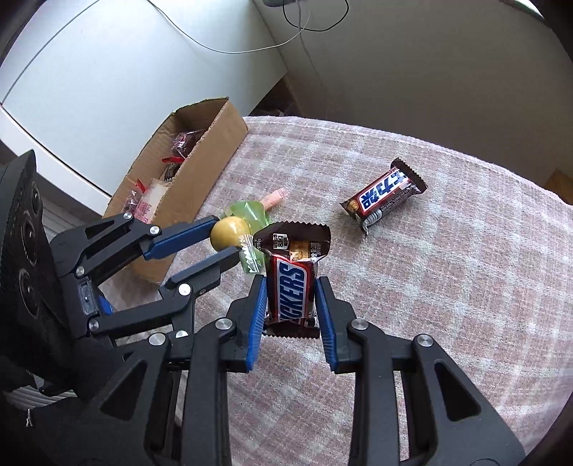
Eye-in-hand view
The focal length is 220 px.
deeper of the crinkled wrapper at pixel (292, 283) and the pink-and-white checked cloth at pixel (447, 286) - the pink-and-white checked cloth
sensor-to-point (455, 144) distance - 19.3 inches
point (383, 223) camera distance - 7.1 inches
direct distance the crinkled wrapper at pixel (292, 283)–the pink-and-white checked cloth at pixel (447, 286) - 5.1 inches
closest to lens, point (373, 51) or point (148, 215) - point (148, 215)
